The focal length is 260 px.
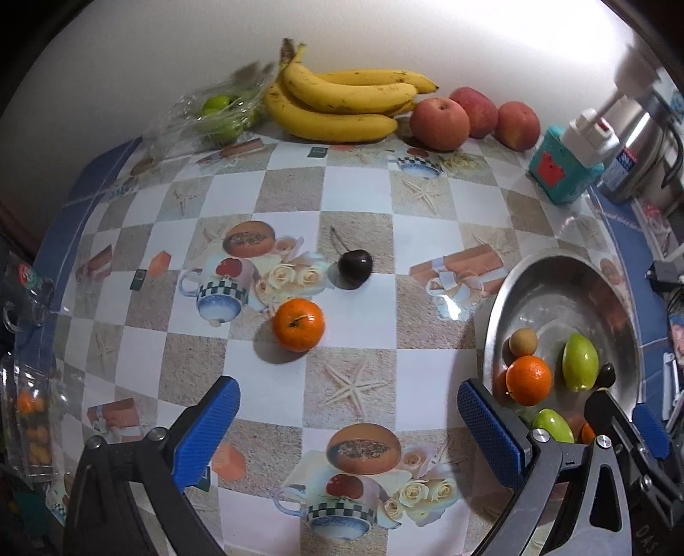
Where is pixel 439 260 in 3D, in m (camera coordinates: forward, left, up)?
(0.218, -0.081, 0.035)

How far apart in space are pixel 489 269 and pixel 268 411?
8.77 inches

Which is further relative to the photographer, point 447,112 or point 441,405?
point 447,112

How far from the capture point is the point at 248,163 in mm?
264

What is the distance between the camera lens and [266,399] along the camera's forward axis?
180mm

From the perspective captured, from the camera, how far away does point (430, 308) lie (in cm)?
20.3

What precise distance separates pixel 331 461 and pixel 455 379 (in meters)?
0.111

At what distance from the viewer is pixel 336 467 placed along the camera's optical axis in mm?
162

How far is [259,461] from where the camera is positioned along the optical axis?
162 mm

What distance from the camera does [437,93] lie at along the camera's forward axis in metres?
0.282

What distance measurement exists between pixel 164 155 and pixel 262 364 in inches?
14.47

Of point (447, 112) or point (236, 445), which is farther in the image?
point (447, 112)

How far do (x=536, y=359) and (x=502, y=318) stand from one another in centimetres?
4.3

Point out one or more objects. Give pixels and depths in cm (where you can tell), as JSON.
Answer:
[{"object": "bowl", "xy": [556, 274], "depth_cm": 19.6}, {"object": "dark cherry", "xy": [354, 263], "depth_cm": 19.7}, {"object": "teal box", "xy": [560, 171]}, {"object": "clear box", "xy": [30, 419]}]

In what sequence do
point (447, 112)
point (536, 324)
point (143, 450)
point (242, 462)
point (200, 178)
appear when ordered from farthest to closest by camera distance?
point (200, 178), point (447, 112), point (536, 324), point (242, 462), point (143, 450)

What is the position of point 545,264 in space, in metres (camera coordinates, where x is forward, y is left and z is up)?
(0.188, -0.181, 0.033)

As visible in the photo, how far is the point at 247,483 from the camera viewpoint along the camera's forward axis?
15.4 cm

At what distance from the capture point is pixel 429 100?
0.231m
